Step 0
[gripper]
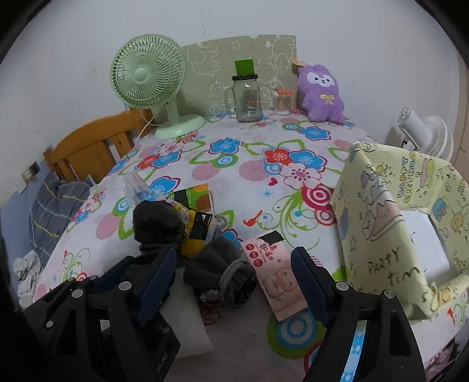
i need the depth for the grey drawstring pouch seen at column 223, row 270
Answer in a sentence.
It's 135mm away.

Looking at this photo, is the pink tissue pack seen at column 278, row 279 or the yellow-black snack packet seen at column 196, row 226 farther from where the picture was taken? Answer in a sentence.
The yellow-black snack packet is further.

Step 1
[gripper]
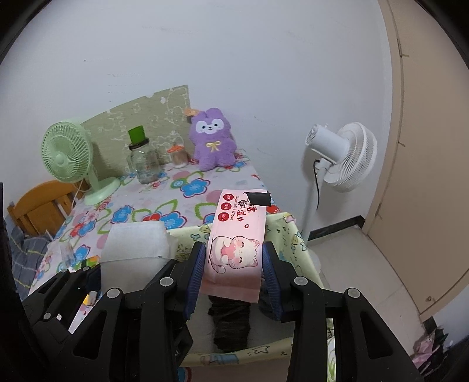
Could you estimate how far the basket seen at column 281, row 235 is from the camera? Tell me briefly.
222mm or so.

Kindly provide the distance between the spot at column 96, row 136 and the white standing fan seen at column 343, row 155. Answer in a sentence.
They're about 949mm apart.

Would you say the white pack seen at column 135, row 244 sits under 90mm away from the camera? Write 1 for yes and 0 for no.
0

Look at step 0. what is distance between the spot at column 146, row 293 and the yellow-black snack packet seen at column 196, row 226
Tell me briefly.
Best guess: 112mm.

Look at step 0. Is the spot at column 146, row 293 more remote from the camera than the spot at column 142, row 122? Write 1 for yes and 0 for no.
0

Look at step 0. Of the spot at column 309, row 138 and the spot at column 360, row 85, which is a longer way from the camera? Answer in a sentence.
The more distant is the spot at column 360, row 85.

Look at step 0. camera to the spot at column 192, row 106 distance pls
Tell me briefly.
Roughly 585mm.

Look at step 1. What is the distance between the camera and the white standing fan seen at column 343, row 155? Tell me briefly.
548mm.

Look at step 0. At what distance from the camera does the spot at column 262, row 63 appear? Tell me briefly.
About 464mm from the camera.

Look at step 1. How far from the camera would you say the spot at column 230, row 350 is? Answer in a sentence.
It's roughly 150mm from the lens.

